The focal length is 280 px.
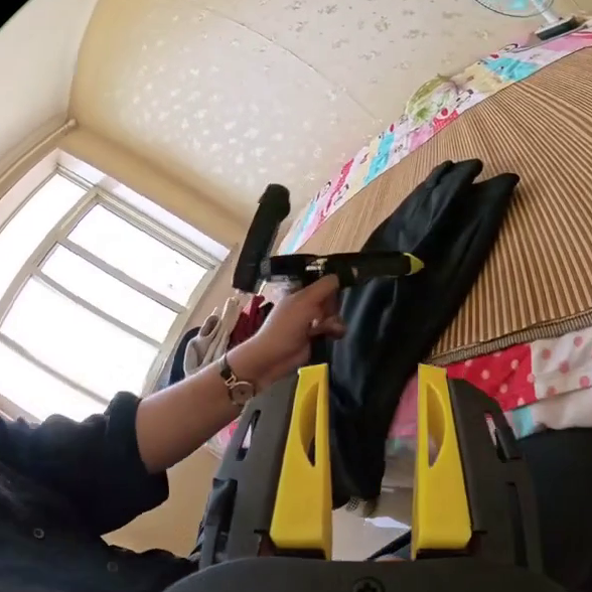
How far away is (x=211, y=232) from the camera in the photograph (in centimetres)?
270.5

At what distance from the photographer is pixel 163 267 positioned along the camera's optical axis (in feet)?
8.479

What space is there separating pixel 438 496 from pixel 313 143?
2.208 meters

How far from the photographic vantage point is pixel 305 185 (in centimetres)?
225.8

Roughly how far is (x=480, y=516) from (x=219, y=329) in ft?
3.300

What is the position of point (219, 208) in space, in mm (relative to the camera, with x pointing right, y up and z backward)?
(-760, 867, -2816)

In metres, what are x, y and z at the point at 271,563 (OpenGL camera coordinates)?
(-0.009, -0.051, -0.040)

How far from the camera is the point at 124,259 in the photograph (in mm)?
2442

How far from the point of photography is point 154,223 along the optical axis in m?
2.645

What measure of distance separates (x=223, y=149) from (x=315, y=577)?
2635mm

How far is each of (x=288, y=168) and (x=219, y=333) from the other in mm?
1650

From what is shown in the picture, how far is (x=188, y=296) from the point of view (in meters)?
2.585

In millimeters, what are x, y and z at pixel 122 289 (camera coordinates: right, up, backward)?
(-1499, 136, -2310)

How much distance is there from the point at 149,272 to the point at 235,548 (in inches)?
110.16

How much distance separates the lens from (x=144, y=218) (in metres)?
2.611

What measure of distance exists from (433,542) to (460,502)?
0.013m

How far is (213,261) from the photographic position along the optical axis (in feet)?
9.013

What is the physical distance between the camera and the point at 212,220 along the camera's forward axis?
2746 millimetres
